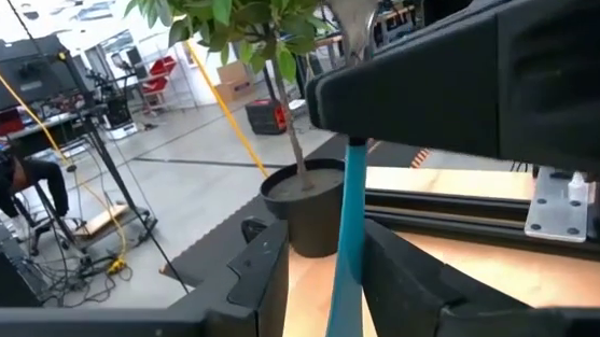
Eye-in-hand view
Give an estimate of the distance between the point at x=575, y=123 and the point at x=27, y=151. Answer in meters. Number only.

2.85

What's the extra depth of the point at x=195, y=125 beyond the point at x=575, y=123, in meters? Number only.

5.52

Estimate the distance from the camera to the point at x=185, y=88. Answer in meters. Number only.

6.23

